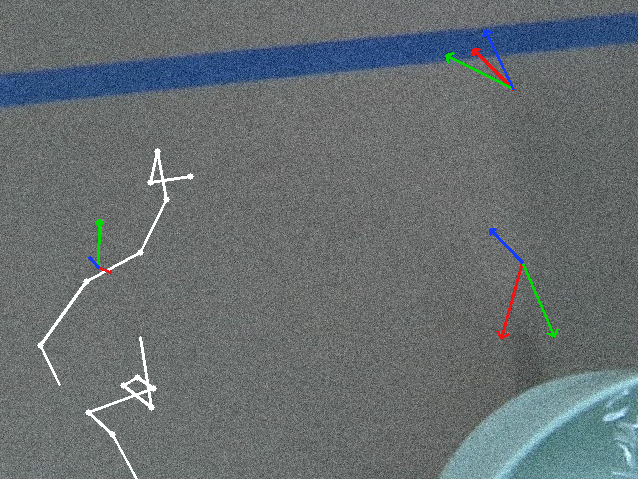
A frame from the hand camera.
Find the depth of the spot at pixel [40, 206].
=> 0.222 m
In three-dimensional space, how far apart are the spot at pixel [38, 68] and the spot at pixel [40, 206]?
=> 0.043 m
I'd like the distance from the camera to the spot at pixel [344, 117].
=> 0.222 m
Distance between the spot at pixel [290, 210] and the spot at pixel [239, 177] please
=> 0.019 m
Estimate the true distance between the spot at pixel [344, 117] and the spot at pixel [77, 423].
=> 0.133 m
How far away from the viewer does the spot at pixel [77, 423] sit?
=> 0.227 m
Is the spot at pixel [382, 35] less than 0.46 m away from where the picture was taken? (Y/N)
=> Y
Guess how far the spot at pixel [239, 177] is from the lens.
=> 0.223 m
